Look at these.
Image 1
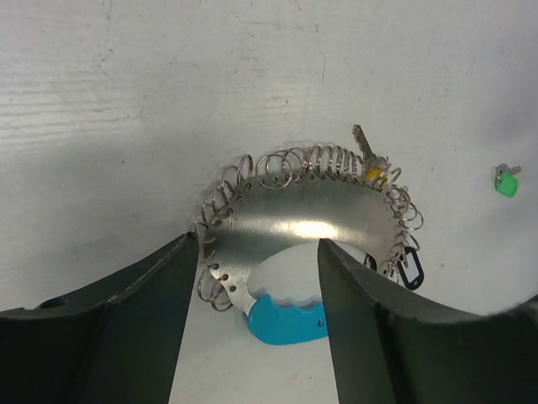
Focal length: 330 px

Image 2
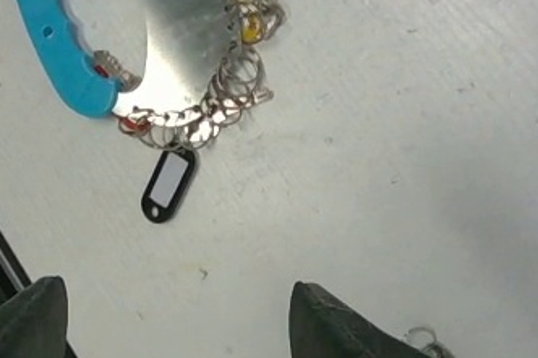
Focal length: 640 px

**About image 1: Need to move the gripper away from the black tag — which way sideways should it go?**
Left

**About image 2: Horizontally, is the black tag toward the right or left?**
Left

